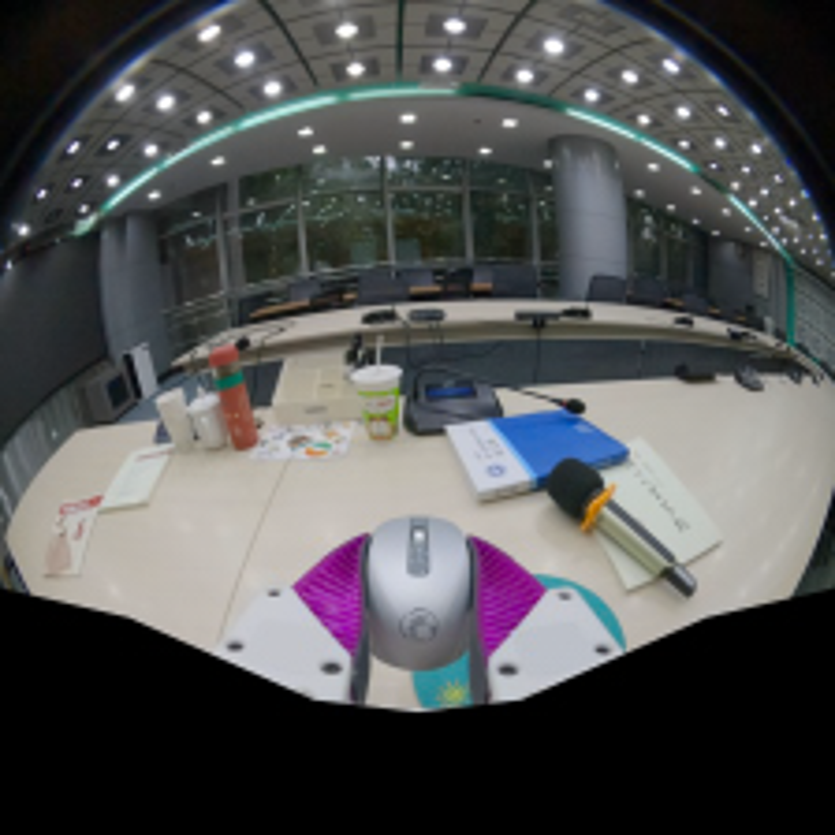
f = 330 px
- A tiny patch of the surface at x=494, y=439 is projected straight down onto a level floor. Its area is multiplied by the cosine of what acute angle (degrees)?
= 1
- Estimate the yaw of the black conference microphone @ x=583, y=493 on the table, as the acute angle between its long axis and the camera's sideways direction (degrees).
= 54
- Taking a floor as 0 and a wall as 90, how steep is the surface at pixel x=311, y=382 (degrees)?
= 26
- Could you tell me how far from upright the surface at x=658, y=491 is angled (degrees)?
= 85
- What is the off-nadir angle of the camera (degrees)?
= 63
